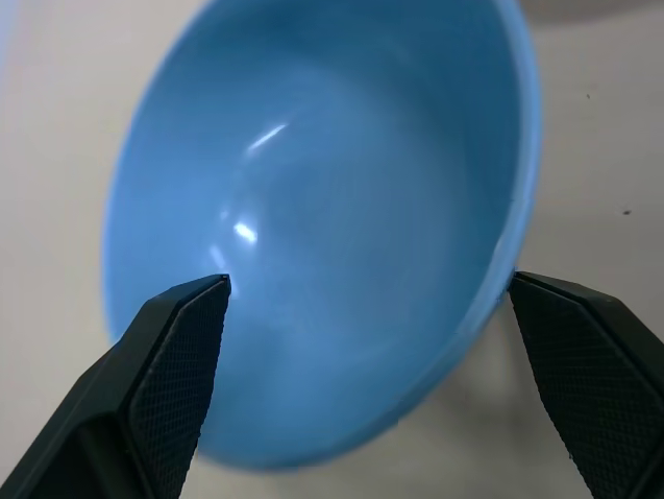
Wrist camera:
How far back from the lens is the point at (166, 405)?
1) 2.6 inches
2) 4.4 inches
1) 2.6 inches
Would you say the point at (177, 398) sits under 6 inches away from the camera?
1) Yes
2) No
1) Yes
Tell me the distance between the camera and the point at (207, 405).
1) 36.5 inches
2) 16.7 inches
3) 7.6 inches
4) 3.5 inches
4) 3.5 inches
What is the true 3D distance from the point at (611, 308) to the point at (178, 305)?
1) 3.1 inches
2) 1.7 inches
1) 3.1 inches
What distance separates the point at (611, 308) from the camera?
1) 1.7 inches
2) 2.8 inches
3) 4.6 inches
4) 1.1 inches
2) 2.8 inches
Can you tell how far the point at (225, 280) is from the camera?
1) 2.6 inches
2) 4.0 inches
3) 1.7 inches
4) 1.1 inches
2) 4.0 inches
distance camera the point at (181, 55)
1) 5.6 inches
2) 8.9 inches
1) 5.6 inches
